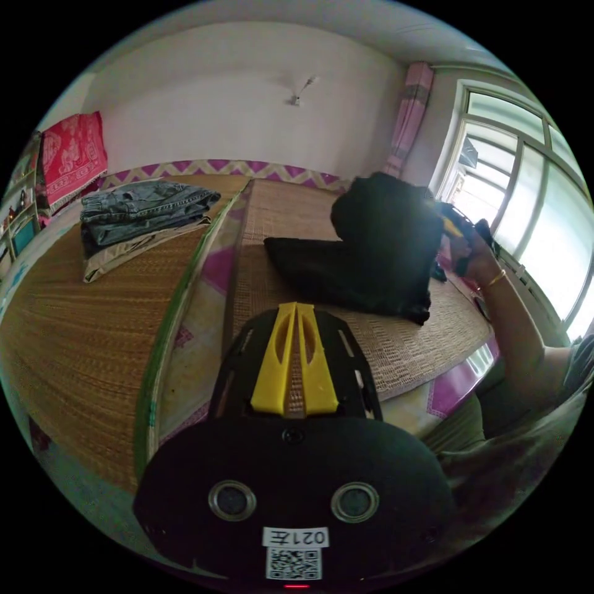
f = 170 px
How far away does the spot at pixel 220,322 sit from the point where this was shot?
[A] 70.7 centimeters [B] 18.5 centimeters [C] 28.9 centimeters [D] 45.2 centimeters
C
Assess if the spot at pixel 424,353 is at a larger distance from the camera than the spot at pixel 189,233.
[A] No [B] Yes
A
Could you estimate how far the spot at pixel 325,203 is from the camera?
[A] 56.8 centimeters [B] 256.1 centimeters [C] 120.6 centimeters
C
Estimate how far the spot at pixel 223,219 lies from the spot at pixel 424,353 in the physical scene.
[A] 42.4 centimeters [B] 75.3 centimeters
B
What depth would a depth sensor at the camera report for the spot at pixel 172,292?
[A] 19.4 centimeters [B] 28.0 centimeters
B
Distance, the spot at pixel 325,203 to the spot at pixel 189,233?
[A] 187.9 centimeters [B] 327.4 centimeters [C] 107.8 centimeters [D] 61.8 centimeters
C
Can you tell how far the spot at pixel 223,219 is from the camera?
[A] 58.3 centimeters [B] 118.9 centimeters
A
